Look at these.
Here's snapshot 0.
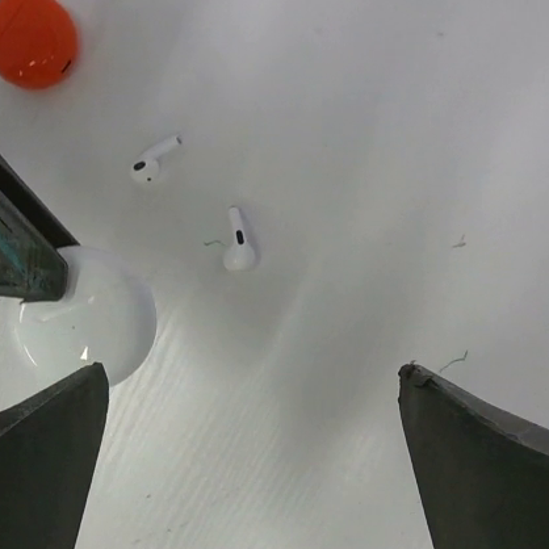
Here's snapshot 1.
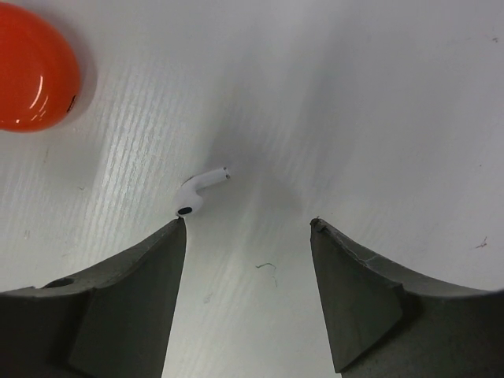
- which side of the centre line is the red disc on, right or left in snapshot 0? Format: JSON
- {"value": "left"}
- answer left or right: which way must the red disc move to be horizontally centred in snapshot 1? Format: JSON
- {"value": "right"}
